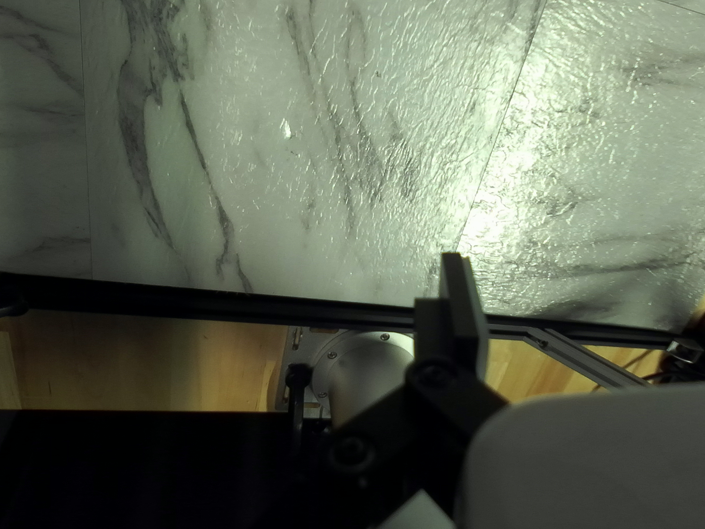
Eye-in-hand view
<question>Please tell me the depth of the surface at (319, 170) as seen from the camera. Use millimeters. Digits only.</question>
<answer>436</answer>
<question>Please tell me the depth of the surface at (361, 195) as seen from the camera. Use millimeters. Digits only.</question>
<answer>453</answer>
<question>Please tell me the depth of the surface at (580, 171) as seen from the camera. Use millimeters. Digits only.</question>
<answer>466</answer>
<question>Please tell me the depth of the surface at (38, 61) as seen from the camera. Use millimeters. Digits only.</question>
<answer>372</answer>
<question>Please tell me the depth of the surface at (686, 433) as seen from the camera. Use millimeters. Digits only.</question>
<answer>70</answer>
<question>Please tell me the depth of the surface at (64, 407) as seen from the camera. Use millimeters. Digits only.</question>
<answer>545</answer>
